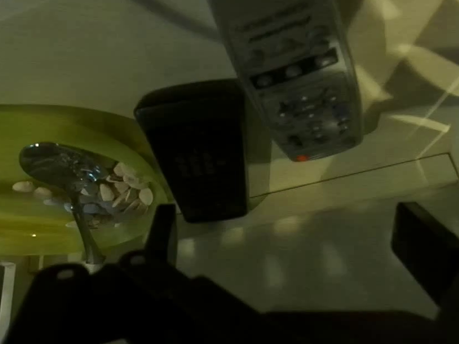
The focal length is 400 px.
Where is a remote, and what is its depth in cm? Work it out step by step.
Pixel: (273, 6)
Edge pixels: (236, 72), (344, 36)
Apparent span = √((344 - 236)² + (72 - 36)²) = 114 px
Real span ≈ 3.8 cm
Distance = focal length · real span / apparent span = 400 · 3.8 / 114 = 13.3 cm
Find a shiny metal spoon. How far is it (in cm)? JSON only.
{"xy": [62, 165], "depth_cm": 23.1}
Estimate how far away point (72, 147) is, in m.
0.22
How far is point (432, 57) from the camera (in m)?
0.20
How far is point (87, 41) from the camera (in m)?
0.17
